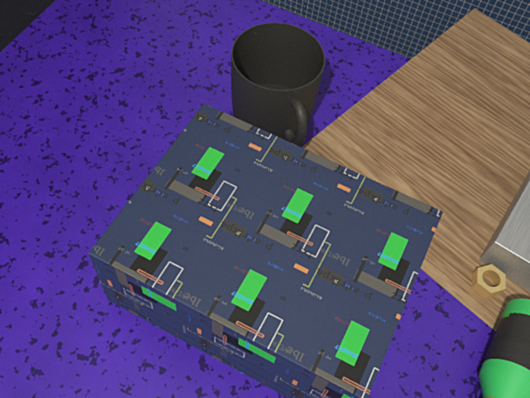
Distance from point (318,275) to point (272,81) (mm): 286
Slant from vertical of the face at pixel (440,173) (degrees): 90
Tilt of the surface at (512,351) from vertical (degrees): 57
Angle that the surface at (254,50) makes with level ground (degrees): 88
